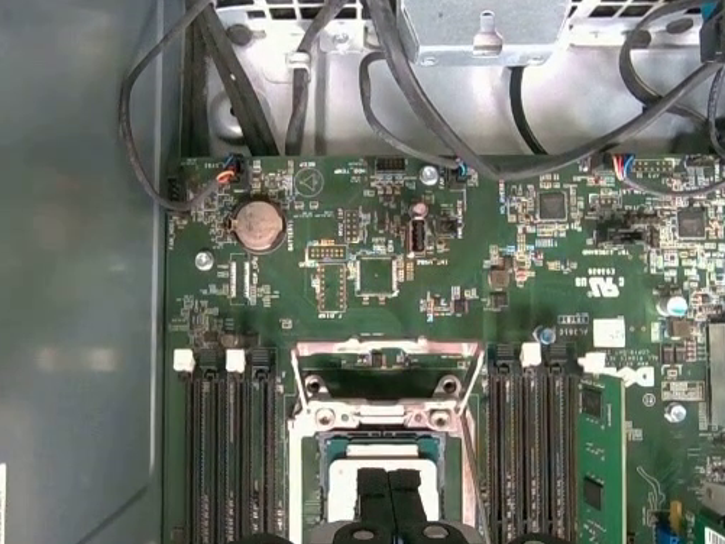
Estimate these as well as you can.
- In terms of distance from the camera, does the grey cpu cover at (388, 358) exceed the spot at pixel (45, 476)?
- Yes.
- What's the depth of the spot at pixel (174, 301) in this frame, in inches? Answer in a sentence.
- Along the camera's viewing axis, the spot at pixel (174, 301) is 9.4 in out.
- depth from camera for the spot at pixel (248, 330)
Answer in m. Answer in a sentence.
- Measured from the camera, the spot at pixel (248, 330) is 0.239 m away.
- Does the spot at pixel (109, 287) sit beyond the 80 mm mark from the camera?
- Yes.
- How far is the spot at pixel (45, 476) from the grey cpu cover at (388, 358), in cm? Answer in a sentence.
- Measured in 3D, the distance from the spot at pixel (45, 476) to the grey cpu cover at (388, 358) is 13.0 cm.
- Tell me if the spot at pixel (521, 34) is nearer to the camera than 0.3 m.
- Yes.
